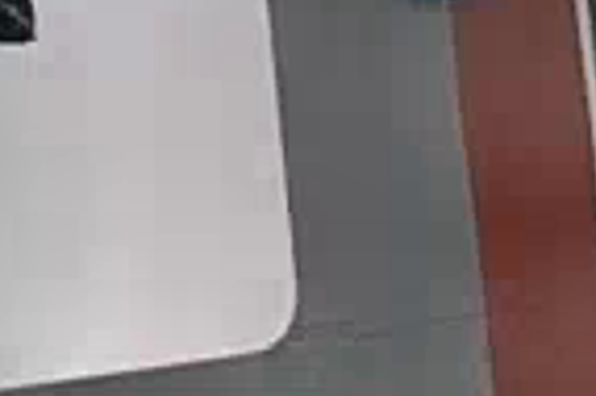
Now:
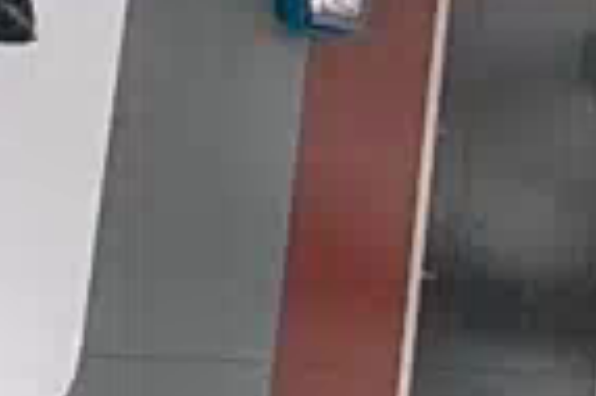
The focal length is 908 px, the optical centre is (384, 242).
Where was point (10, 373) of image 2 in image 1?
[238, 313]
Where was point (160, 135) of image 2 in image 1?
[329, 124]
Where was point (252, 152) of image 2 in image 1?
[417, 120]
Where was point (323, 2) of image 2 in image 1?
out of view
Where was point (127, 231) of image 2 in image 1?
[320, 219]
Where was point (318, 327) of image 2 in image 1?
[520, 273]
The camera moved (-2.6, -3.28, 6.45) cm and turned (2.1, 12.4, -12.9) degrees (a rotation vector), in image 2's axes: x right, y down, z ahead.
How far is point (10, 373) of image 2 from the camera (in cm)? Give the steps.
In image 1: (238, 313)
Lens distortion: small
With the camera's turn undone = (238, 313) rotated by (-2.1, -12.4, 12.9) degrees = (9, 292)
Disparity in y = 292 - 373 = -81 px
Pixels from centre = 292 - 242 = 50 px
Depth = (focal length × move down - pixels from centre × move ahead) / disparity = (908 × (-3.28) - 50 × 6.45) / (-81) = (-2978.24 - 322.5) / (-81) = -3300.74 / (-81) = 40.7 cm
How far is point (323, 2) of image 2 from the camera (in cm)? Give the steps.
In image 1: out of view, so can't triangulate
Estimated depth ≈ 213.6 cm
